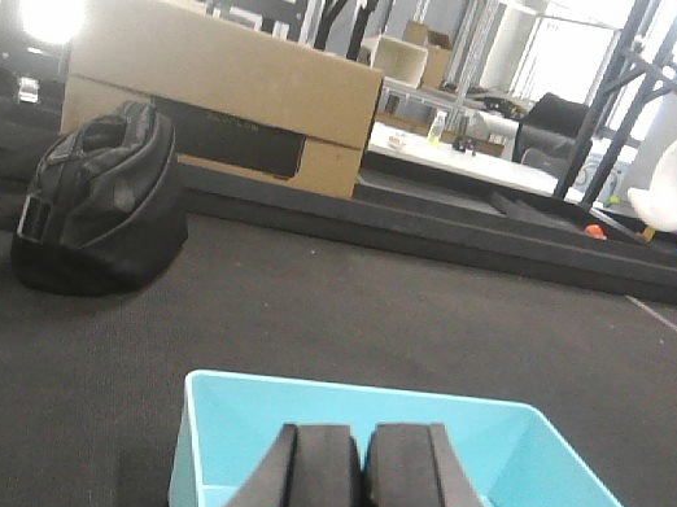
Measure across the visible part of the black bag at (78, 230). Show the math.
Physical span ≈ 24.5 cm
Edges: (18, 277), (175, 155)
Apparent span = √((175 - 18)² + (277 - 155)²) = 199 px
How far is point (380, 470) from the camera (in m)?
0.098
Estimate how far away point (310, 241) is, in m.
1.137
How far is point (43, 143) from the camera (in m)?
0.937
